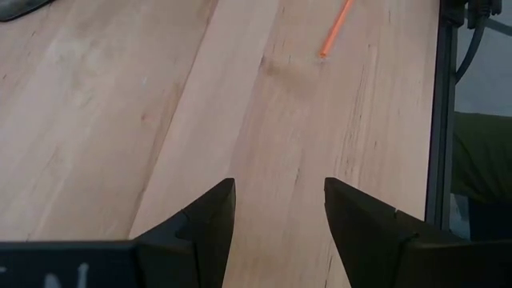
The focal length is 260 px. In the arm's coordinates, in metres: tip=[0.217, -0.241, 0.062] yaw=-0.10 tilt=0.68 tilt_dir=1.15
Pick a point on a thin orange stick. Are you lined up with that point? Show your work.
Thin orange stick: at (334, 30)
Going straight down, the gripper lands at: (249, 203)
Gap right in the picture ≈ 0.071 m
Gap up in the picture ≈ 0.145 m
Picture right, in the arm's axes = (cos(yaw), sin(yaw)) = (cos(-0.10), sin(-0.10)) = (0.995, -0.100)
Picture up, in the arm's axes = (-sin(yaw), cos(yaw)) = (0.100, 0.995)
Move = gap right · picture right + gap up · picture up = 0.071 · (0.995, -0.100) + 0.145 · (0.100, 0.995) = (0.085, 0.137) m
Target = tip + move = (0.217, -0.241) + (0.085, 0.137) = (0.302, -0.104) m
Distance to move = √(0.085² + 0.137²) = 0.161 m
Lined up (within 0.02 m)? 0.161 ≥ 0.02, so no
